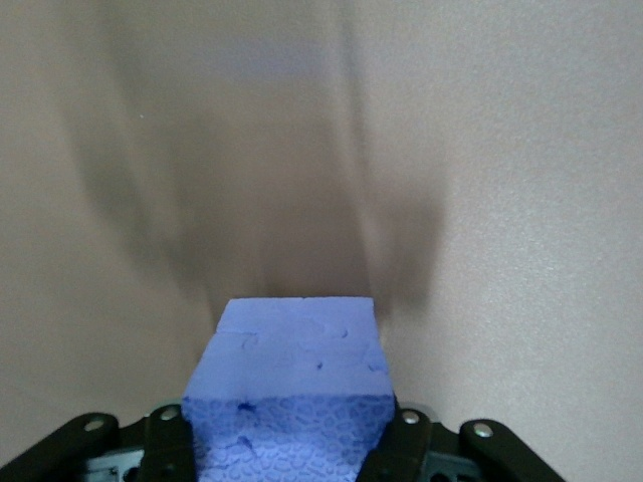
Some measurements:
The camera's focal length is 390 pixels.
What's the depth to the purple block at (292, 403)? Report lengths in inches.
Roughly 4.1 in.
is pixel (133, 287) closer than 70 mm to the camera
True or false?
False.
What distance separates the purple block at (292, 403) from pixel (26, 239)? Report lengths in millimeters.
Roughly 158 mm.
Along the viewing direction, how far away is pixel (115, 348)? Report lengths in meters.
Roughly 0.195 m.
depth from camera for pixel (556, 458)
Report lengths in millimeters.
Roughly 170 mm.
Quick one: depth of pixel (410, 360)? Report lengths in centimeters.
Roughly 16.6 cm.
